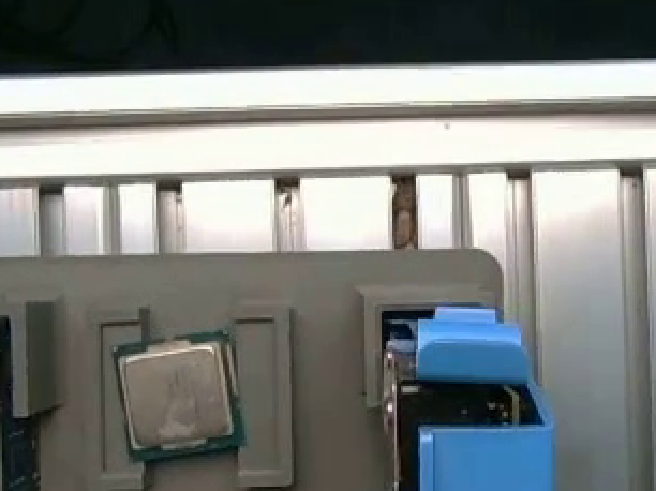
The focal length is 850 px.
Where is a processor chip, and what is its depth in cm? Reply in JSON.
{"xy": [176, 382], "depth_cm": 27.0}
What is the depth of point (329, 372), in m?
0.286
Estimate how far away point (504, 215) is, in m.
0.297
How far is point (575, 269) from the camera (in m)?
0.299
